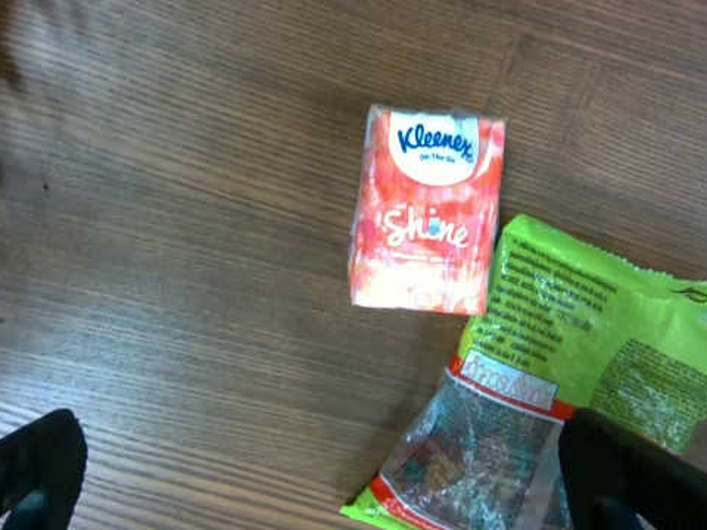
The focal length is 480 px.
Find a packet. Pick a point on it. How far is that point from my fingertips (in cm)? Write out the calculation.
Where the fingertips would meet: pixel (320, 435), depth ≈ 9.5 cm
Packet: pixel (433, 152), depth ≈ 17.0 cm
Forward = object depth − fingertip depth = 17.0 − 9.5 = 7.5 cm
Right of the fingertips ≈ 4.0 cm
Down from the fingertips ≈ -7.4 cm
Total distance = √(forward² + right² + down²) = √(7.5² + 4.0² + (-7.4)²) = 11.3 cm
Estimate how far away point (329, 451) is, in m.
0.234
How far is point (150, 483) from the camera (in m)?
0.236
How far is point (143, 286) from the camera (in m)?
0.212
